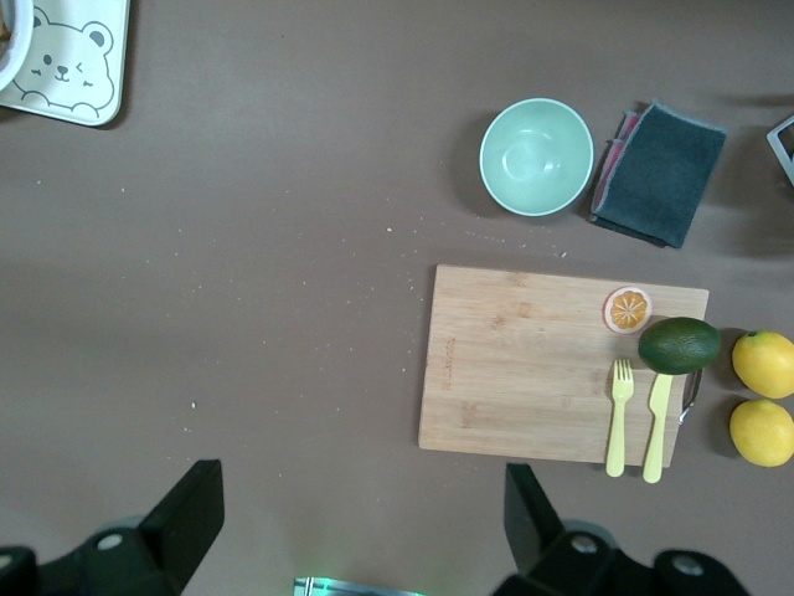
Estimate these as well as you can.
Teleop here, how wide is the blue bowl at (536,152) so I can set the jaws?
Answer:
around 117 millimetres
What's the range from the camera to the cutting board at (522,348)?
Answer:
around 585 millimetres
